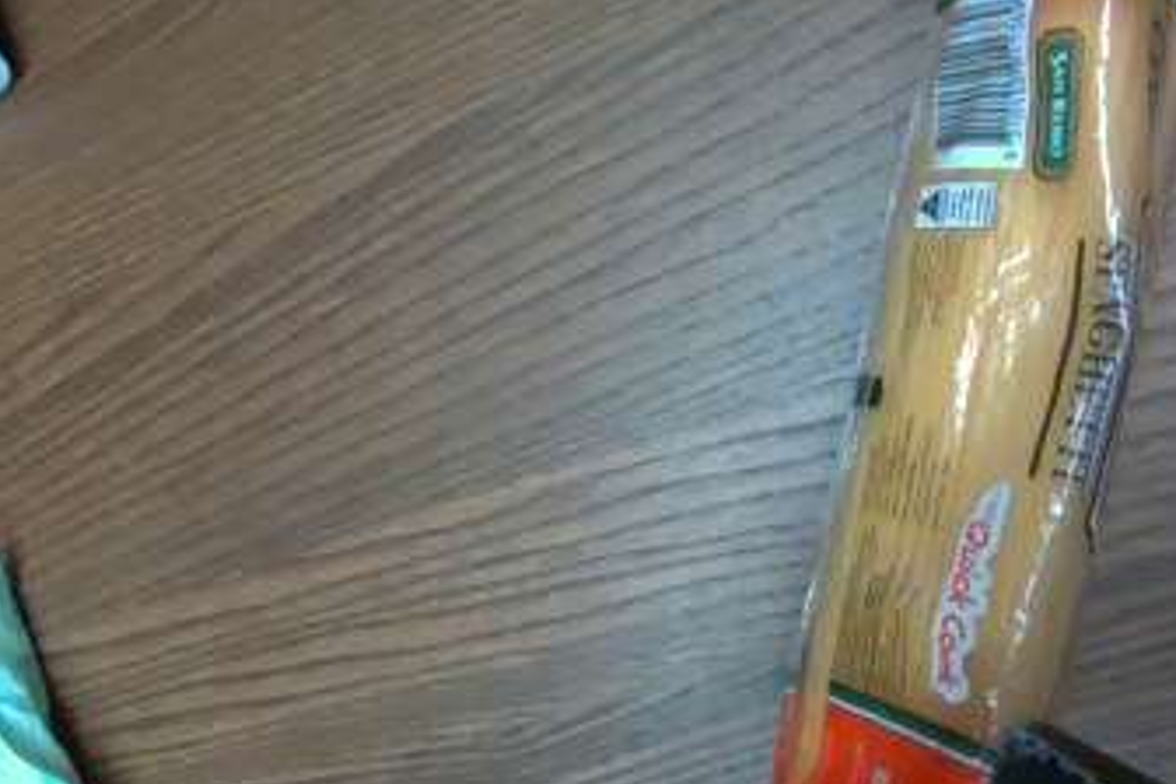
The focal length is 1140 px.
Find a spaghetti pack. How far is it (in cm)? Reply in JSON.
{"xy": [1016, 372], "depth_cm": 25.8}
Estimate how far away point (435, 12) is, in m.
0.390
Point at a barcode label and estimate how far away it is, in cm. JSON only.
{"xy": [971, 106], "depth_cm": 27.2}
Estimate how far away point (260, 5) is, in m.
0.418
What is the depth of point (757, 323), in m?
0.339
